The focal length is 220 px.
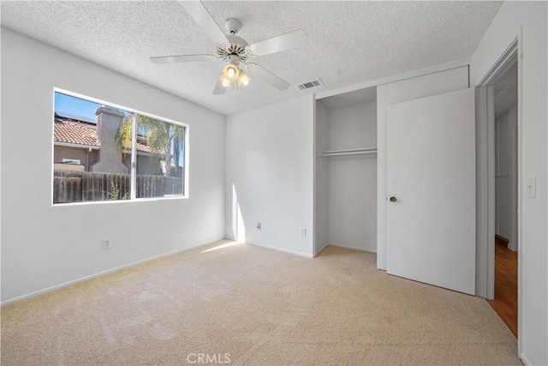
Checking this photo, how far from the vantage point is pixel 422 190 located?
2.45m

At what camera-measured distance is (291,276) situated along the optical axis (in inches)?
105

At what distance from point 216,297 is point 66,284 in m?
1.67

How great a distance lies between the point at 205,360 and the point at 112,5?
106 inches

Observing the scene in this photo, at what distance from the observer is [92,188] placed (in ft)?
8.69

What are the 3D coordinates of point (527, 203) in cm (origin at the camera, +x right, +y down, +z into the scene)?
(162, 13, 138)

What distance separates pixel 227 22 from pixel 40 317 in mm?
2926

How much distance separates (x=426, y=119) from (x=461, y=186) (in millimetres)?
799

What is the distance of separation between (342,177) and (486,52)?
2.34m

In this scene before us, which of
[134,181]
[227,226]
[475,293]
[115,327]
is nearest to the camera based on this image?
[115,327]

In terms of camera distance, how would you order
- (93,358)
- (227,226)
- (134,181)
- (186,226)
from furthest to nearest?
1. (227,226)
2. (186,226)
3. (134,181)
4. (93,358)

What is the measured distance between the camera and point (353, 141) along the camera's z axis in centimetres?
381

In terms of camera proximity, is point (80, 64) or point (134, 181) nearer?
point (80, 64)

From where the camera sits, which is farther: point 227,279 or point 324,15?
point 227,279

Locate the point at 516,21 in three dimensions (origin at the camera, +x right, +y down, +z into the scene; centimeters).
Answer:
(168, -111, 149)

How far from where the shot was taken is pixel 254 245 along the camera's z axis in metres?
3.96

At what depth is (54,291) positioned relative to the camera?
222 cm

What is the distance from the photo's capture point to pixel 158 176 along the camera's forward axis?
339 centimetres

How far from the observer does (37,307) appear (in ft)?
6.40

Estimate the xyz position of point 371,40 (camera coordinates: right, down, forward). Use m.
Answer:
(0.94, -1.38, 2.09)

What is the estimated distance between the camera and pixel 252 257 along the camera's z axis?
3.32 m

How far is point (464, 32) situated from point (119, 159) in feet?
13.4

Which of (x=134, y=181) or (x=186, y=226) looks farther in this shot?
(x=186, y=226)
